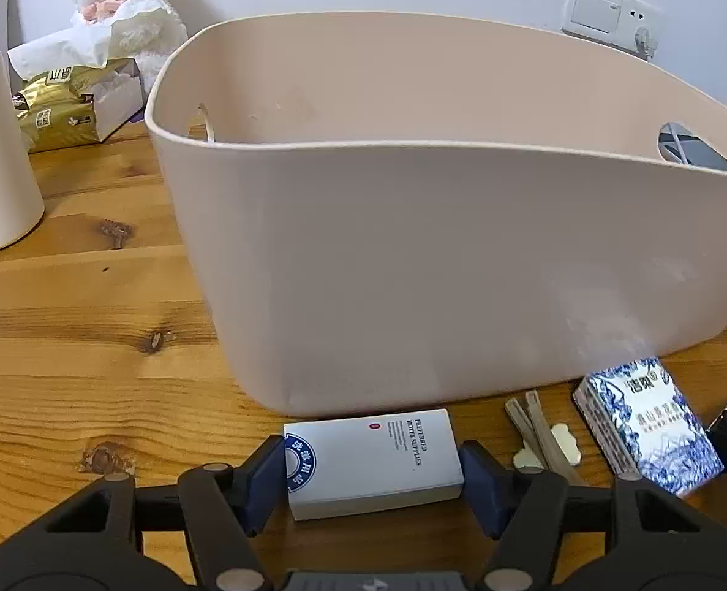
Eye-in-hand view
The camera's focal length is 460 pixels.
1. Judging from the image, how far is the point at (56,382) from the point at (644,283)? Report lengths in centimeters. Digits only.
25.0
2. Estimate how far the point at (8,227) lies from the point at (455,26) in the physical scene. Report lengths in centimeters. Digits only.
33.0
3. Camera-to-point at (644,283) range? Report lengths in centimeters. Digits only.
13.4
